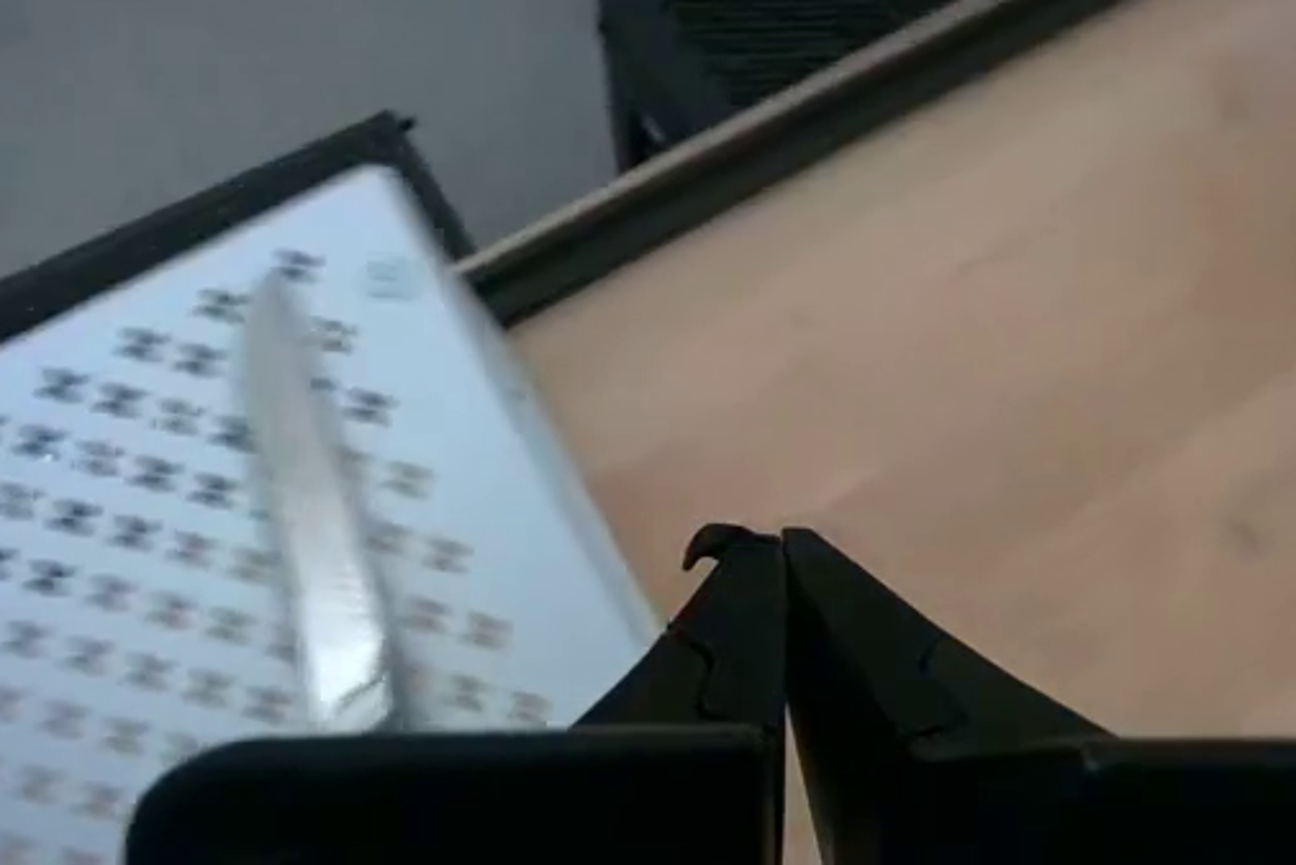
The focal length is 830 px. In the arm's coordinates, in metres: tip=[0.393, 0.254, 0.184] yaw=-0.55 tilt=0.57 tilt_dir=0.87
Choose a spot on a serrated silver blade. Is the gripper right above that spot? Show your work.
Serrated silver blade: at (316, 517)
Going straight down, the gripper lands at: (680, 579)
Gap right in the picture ~ -0.073 m
Gap up in the picture ~ 0.009 m
Picture right, in the arm's axes = (cos(yaw), sin(yaw)) = (cos(-0.55), sin(-0.55)) = (0.853, -0.523)
Picture up, in the arm's axes = (-sin(yaw), cos(yaw)) = (0.523, 0.853)
Move = gap right * picture right + gap up * picture up = -0.073 * (0.853, -0.523) + 0.009 * (0.523, 0.853) = (-0.058, 0.046) m
New position = tip + move = (0.393, 0.254) + (-0.058, 0.046) = (0.335, 0.300) m
Length of the move = sqrt((-0.058)**2 + 0.046**2) = 0.074 m
Lined up (within 0.02 m)? 0.074 >= 0.02, so no
